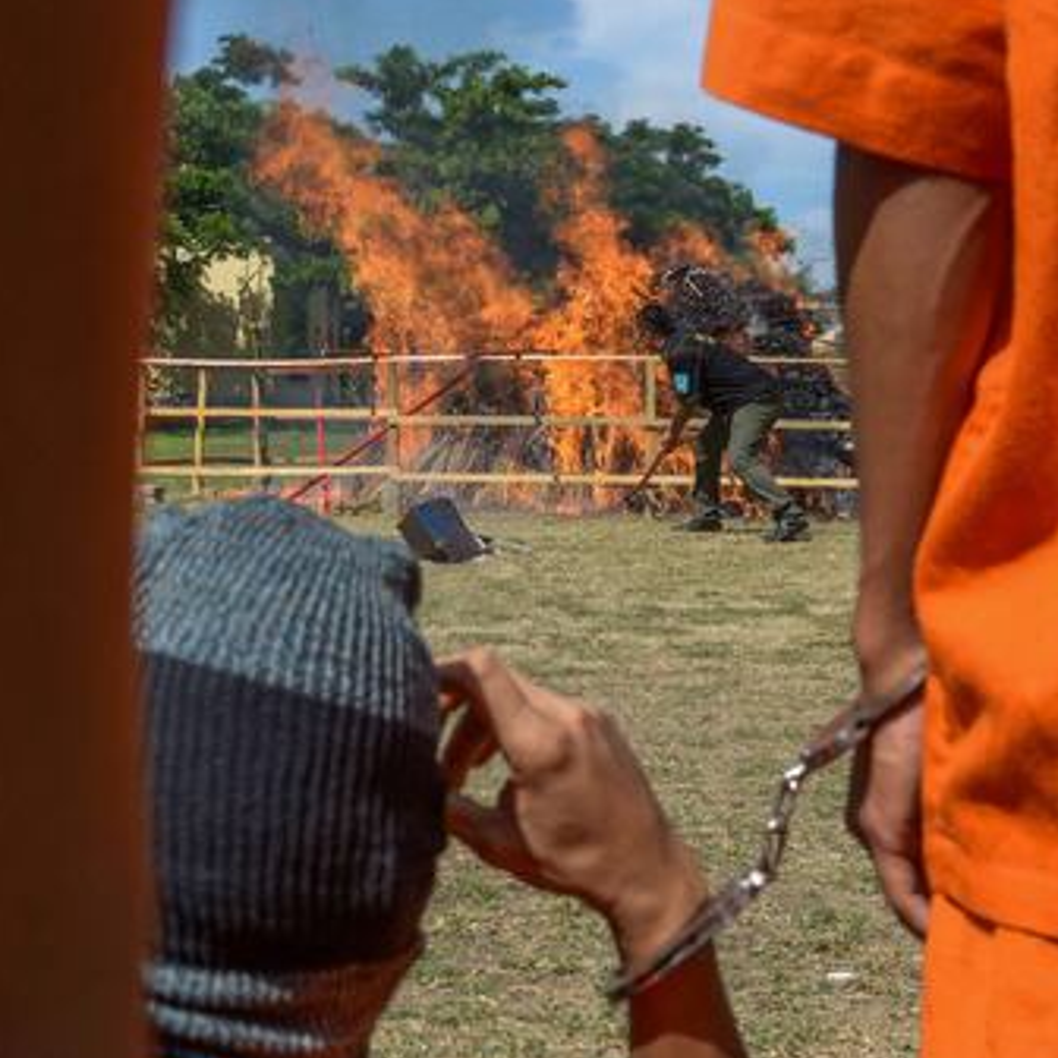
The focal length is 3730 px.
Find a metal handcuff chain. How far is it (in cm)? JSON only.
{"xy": [773, 832], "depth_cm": 167.1}
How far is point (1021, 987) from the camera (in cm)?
160.1
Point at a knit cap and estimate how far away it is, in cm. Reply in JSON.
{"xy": [281, 788], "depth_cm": 159.0}
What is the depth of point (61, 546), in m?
1.385
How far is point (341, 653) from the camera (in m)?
1.602
